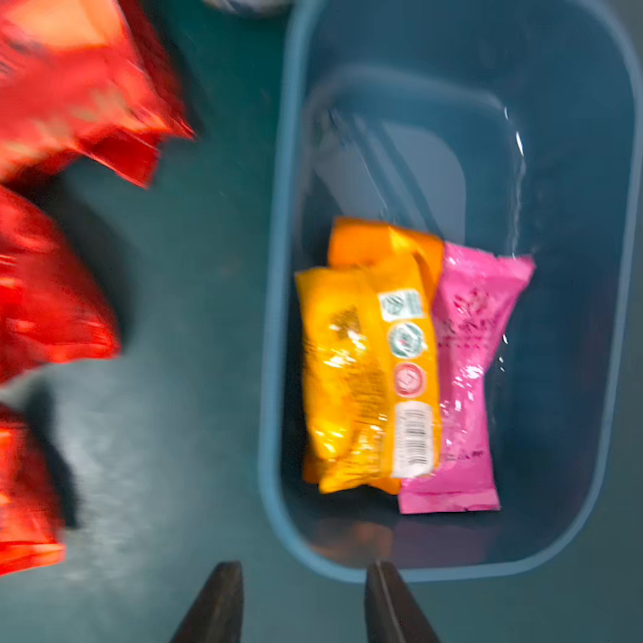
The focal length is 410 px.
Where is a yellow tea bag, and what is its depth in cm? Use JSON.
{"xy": [371, 373], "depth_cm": 18.1}
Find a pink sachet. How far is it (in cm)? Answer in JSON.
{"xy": [481, 281], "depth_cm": 20.7}
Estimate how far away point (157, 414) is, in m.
0.23
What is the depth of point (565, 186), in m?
0.22
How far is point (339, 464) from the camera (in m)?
0.19
